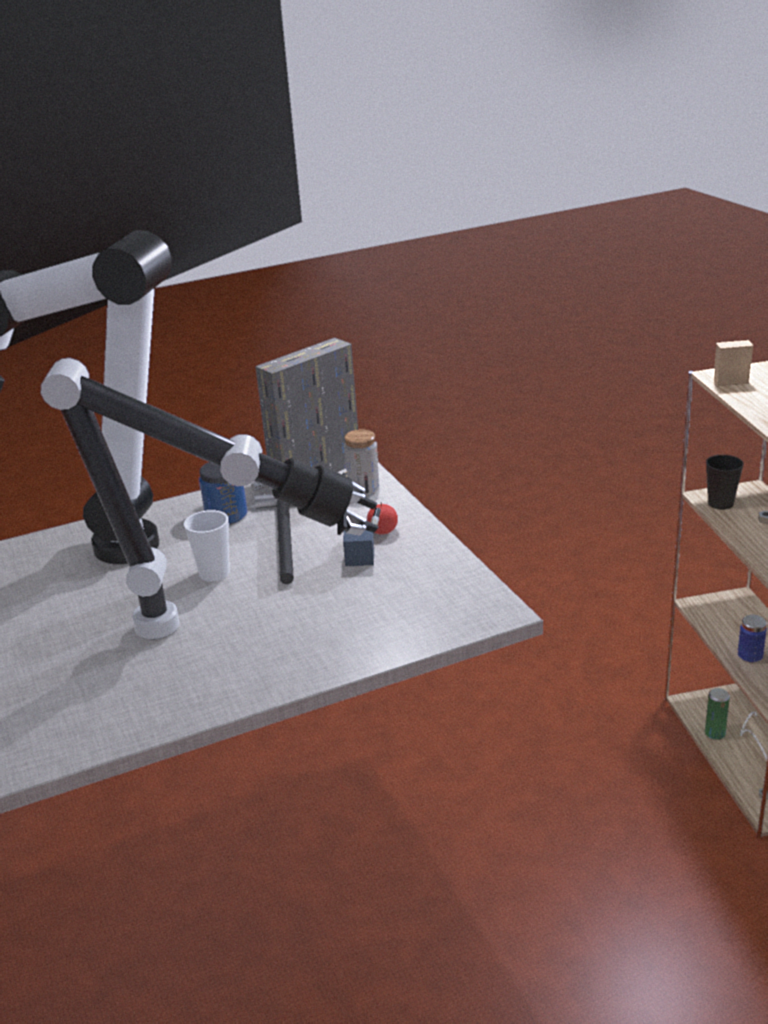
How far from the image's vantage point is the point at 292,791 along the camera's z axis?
2866 mm

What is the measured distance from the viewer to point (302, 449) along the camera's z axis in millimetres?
2299

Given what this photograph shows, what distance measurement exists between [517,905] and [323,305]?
4.182 meters

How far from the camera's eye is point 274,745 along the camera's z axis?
3023mm

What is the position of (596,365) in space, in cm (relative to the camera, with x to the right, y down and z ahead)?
(97.1, -66.9, 516.4)

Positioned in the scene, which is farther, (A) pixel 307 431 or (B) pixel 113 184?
(B) pixel 113 184

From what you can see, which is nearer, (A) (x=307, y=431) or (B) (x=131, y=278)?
(B) (x=131, y=278)

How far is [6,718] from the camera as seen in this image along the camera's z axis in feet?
5.694

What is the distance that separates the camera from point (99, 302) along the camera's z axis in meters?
6.311

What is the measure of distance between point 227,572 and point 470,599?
17.67 inches

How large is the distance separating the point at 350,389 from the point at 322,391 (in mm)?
75

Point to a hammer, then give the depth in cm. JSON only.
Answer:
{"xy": [282, 534], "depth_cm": 212.4}

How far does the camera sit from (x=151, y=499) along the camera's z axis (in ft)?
7.049

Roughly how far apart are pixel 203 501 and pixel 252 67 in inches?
214.09

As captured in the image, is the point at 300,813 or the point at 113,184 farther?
the point at 113,184

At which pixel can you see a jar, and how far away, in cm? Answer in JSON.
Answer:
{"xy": [362, 460], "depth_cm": 224.0}

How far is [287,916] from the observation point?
252.0 cm

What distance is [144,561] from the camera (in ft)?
6.027

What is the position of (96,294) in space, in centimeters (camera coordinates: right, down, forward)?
(-47.9, -36.3, 188.5)
